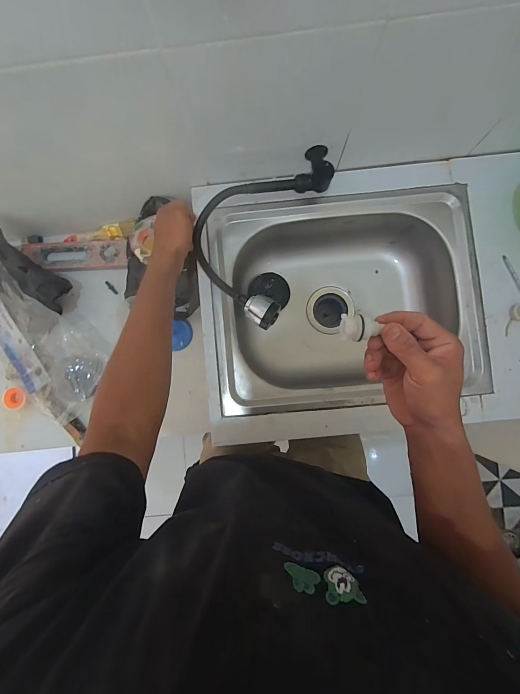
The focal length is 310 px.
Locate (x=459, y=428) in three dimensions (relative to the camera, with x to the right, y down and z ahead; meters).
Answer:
(0.197, 0.080, 0.306)

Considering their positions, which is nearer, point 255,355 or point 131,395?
point 131,395

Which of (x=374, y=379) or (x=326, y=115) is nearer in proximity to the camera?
(x=374, y=379)

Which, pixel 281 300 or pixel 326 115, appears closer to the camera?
pixel 326 115

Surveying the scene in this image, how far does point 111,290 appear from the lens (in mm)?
732

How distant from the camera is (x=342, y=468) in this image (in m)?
0.599

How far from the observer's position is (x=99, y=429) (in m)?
0.348

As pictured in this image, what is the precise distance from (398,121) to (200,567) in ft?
2.433

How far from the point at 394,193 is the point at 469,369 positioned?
363 millimetres

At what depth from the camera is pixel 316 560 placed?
0.781ft

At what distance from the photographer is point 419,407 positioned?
300mm

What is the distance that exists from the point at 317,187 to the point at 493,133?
32.5 cm

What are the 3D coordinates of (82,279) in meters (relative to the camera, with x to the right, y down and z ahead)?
(-0.419, -0.158, 0.728)

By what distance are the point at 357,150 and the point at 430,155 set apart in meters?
0.140

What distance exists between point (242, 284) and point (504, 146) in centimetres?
53.4

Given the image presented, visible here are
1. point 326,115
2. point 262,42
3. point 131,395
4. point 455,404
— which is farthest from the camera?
point 326,115

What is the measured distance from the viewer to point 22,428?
0.717 metres

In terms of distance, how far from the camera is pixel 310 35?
0.485 metres

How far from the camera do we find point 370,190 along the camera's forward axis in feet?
1.964

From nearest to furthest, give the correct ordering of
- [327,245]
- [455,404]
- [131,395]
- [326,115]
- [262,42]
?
[455,404] < [131,395] < [262,42] < [326,115] < [327,245]

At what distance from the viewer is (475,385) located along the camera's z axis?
1.851ft

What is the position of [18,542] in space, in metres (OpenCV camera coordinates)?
(-0.189, 0.153, 0.241)

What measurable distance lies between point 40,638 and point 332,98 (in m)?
0.749
